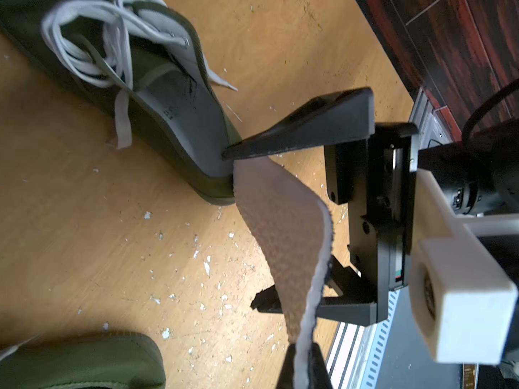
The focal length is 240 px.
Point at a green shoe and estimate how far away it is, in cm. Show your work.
Position in the image: (150, 69)
Edges: (100, 107), (187, 20)
Span in the image = √((187 − 100)² + (107 − 20)²) = 123 px
Physical span ≈ 9.9 cm
Depth = focal length × physical span / span in the image = 240 × 9.9 / 123 = 19.3 cm
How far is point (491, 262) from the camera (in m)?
0.081
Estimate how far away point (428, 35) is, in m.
0.552
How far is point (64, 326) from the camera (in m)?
0.210
